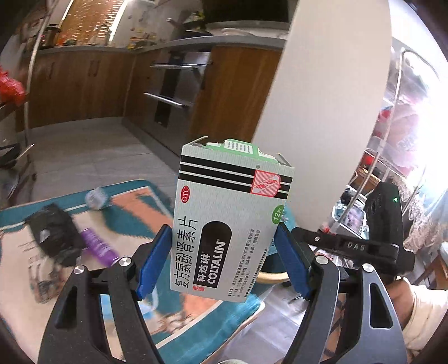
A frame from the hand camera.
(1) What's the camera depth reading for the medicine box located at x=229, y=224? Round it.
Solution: Approximately 0.10 meters.
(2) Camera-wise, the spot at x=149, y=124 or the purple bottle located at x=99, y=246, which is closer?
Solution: the purple bottle located at x=99, y=246
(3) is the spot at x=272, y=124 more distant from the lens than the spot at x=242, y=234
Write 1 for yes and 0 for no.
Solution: 1
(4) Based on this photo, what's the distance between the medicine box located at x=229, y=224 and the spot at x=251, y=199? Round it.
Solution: Roughly 0.02 meters.
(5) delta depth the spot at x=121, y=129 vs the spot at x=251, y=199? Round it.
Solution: 1.27 meters behind.
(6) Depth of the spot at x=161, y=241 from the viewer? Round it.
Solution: Close to 0.09 meters.
